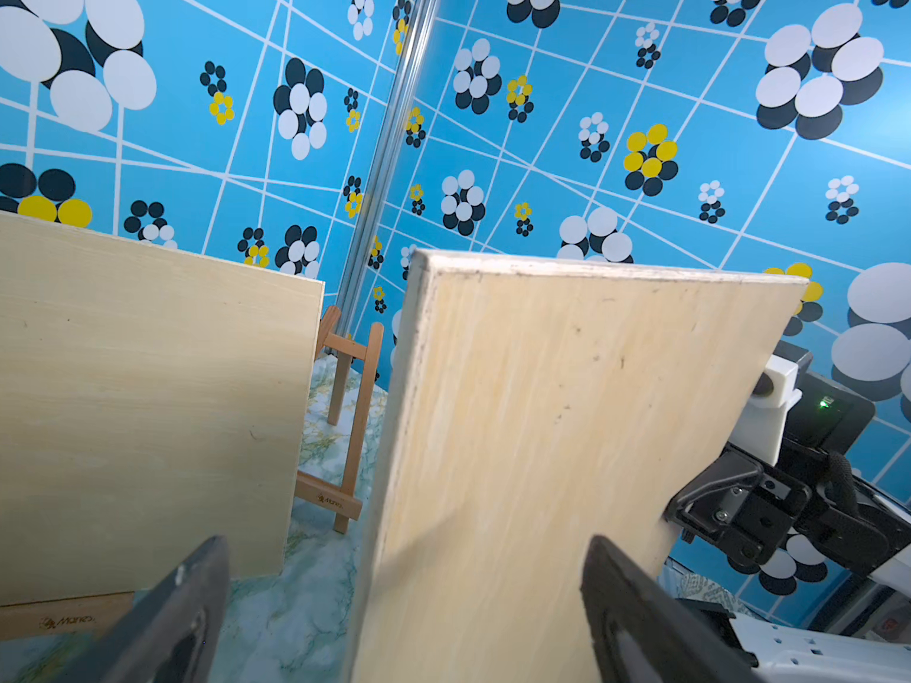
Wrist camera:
- Estimate depth: the board seen at (548,430). Report lengths in centimetres. Round it. Format: JSON
- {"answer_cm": 14}
- Tell me whether the board seen at (548,430) is left or right of the end effector. Format: JSON
- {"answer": "right"}
